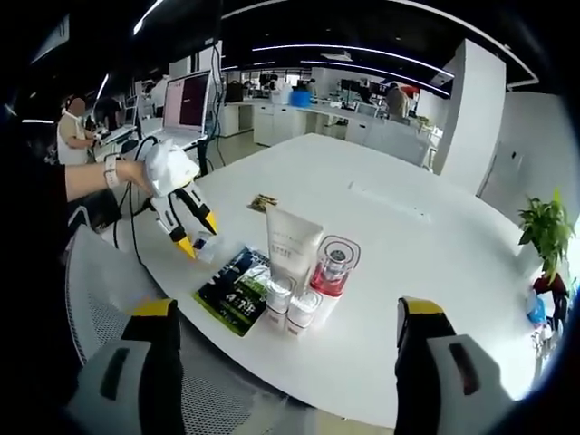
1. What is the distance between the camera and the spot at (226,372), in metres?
0.191
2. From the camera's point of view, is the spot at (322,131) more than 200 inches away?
no
